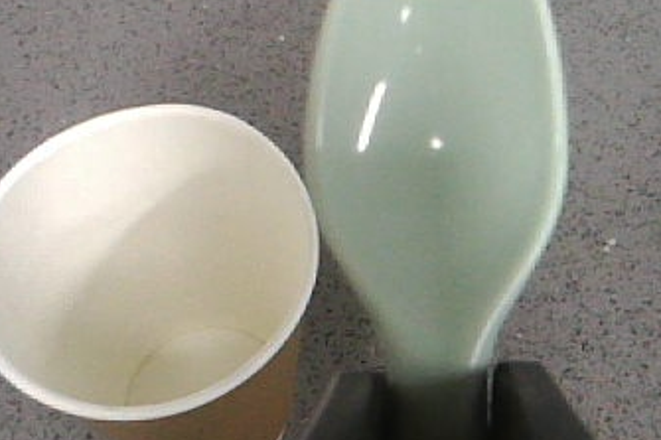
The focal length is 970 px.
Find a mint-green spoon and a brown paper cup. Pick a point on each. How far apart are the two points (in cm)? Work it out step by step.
Mint-green spoon: pixel (435, 131), depth ≈ 12.2 cm
Brown paper cup: pixel (141, 271), depth ≈ 29.9 cm
Offset across the image ≈ 9.4 cm
Depth offset = 29.9 - 12.2 = 17.7 cm
Total distance = √(offset across the image² + depth offset²) = √(9.4² + 17.7²) = 20.0 cm
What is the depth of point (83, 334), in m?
0.288
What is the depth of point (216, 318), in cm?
34.4
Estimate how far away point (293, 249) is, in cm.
26.2
